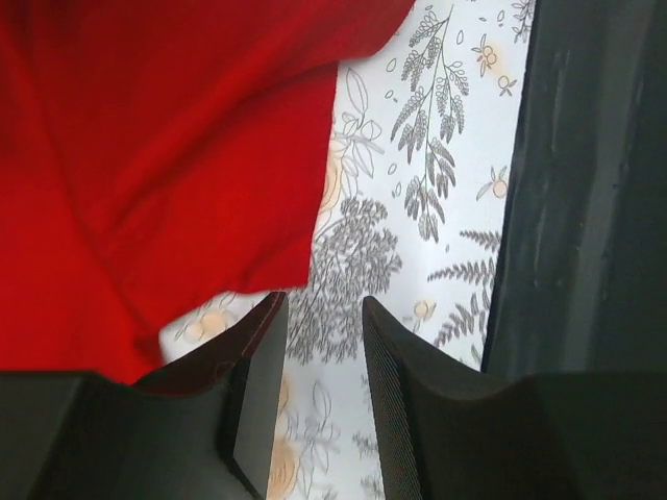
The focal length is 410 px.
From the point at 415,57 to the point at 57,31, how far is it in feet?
0.50

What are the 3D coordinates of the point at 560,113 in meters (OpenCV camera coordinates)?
(0.120, -0.072, 0.207)

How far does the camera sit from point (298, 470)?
208 millimetres

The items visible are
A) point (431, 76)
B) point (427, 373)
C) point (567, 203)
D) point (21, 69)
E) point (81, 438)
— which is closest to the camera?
point (81, 438)

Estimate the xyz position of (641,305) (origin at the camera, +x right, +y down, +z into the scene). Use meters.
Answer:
(0.180, 0.030, 0.230)

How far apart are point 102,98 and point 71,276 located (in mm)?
77

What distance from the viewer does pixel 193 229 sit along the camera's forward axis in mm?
180

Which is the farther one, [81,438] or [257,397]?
[257,397]

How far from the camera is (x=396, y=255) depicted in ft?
0.66

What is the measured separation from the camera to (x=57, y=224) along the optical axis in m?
0.17

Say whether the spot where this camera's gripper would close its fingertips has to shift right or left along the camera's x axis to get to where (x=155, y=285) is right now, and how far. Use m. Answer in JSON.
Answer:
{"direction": "left", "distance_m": 0.074}

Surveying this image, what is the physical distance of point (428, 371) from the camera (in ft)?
0.26

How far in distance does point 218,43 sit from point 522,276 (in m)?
0.18

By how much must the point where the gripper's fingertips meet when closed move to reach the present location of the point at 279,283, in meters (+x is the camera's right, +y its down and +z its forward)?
(-0.020, -0.004, 0.042)

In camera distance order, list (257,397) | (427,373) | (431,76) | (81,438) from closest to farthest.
(81,438)
(427,373)
(257,397)
(431,76)

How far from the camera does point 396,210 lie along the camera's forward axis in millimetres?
199

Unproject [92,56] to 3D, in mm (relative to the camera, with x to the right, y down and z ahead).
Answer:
(-96, -81, 166)

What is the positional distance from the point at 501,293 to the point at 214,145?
6.34 inches

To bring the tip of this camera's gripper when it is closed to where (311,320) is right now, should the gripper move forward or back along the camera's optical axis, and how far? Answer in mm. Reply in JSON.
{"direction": "forward", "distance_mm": 49}

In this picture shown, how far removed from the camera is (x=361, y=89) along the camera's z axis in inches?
7.43

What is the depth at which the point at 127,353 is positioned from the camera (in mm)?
183

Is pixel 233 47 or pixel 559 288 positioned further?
pixel 559 288

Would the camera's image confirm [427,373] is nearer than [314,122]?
Yes

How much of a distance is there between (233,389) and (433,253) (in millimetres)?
150

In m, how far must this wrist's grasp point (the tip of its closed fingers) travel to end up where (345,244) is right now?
0.05

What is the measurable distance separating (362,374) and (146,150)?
0.477 ft

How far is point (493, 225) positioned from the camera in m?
0.21
